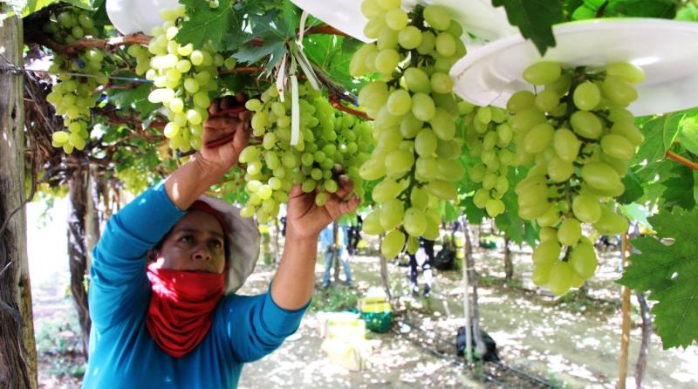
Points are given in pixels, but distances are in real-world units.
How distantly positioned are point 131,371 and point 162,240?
522 millimetres

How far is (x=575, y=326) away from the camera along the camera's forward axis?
7.95 meters

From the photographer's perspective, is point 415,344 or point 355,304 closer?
point 415,344

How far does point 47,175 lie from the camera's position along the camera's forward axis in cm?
296

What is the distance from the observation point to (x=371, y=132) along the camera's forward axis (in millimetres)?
1282

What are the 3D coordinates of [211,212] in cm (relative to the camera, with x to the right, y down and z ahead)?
(-60, 8, 205)

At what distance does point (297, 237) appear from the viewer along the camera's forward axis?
1539 millimetres

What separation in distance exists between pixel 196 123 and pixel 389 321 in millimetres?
7283

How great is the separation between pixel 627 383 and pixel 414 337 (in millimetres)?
2947

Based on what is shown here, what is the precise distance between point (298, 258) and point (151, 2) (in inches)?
36.4

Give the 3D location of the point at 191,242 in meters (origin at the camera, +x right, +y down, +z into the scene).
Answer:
(-0.64, 0.19, 1.92)

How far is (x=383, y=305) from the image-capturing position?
7.87m

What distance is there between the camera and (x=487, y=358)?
6430mm

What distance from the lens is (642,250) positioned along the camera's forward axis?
3.50 ft

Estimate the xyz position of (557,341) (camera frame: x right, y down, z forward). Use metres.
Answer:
(3.22, 2.28, 7.26)

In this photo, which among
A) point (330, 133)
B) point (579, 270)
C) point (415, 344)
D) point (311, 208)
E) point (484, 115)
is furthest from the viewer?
point (415, 344)

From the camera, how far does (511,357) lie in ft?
21.8

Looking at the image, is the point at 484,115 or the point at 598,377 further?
the point at 598,377

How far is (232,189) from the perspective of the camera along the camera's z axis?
364 cm

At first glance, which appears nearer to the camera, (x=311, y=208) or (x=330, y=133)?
(x=330, y=133)

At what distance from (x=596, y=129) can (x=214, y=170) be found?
40.9 inches

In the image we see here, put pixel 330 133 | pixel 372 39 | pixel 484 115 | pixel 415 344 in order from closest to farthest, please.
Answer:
pixel 372 39, pixel 484 115, pixel 330 133, pixel 415 344

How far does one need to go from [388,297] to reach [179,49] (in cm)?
834
